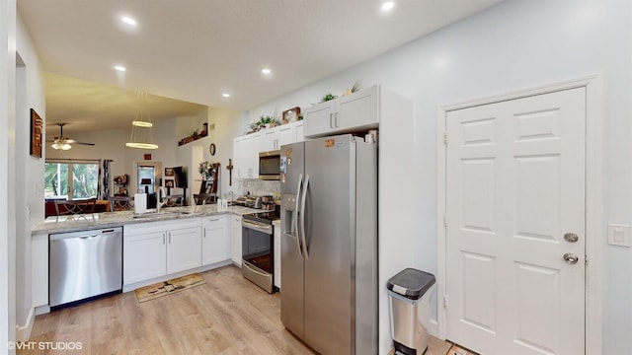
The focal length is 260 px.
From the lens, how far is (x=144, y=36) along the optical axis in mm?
2473

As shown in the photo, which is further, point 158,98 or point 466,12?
point 158,98

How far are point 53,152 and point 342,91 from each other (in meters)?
10.8

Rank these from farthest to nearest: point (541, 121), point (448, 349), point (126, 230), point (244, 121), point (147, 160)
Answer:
point (147, 160), point (244, 121), point (126, 230), point (448, 349), point (541, 121)

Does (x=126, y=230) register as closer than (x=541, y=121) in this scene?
No

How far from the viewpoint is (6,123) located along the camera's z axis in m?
0.68

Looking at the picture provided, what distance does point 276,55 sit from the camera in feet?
9.53

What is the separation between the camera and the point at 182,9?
2111 mm

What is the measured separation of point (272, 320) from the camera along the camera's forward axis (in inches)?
106

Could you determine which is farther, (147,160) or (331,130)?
(147,160)

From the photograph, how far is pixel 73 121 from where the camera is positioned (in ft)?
24.9

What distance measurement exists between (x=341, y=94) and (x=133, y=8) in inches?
85.6

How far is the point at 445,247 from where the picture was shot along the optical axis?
2.35 metres

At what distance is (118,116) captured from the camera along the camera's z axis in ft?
24.1

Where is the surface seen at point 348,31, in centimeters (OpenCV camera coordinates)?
(30, -136, 241)

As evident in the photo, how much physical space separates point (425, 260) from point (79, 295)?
149 inches

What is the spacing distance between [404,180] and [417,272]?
0.84m

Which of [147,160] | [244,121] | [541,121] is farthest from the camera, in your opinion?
[147,160]

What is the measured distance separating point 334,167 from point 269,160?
6.79 feet

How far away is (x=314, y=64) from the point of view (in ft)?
10.2

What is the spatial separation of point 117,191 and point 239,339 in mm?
10036

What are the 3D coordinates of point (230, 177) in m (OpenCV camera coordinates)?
(-1.85, 0.01, 5.65)

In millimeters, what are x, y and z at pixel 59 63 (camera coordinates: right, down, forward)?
(-2927, -1303, 2975)
